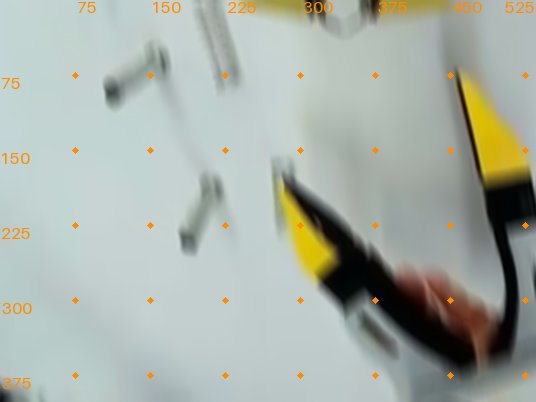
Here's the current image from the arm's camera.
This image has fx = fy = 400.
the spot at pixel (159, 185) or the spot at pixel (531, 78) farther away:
spot at pixel (159, 185)
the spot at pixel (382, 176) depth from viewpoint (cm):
26.4
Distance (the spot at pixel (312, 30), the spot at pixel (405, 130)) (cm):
8.7
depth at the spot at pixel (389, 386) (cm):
43.8
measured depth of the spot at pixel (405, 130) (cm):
24.0
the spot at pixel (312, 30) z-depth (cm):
21.2
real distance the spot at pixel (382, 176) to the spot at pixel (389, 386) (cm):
30.7
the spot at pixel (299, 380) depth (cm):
45.3
